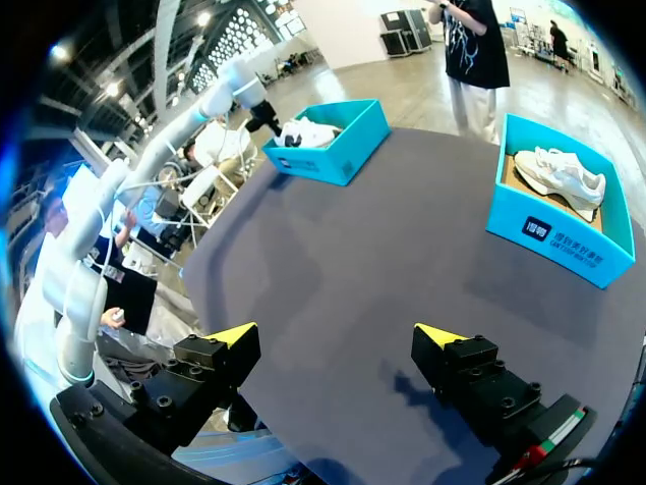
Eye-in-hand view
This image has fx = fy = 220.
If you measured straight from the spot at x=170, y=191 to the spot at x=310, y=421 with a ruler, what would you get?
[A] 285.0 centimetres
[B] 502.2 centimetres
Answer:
[A] 285.0 centimetres
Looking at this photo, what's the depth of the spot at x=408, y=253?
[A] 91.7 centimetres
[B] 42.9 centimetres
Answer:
[B] 42.9 centimetres
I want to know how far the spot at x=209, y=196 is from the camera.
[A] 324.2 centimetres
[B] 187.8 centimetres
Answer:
[A] 324.2 centimetres
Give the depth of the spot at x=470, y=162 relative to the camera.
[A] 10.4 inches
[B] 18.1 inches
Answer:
[B] 18.1 inches
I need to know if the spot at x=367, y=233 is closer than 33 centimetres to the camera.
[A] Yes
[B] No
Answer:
[B] No
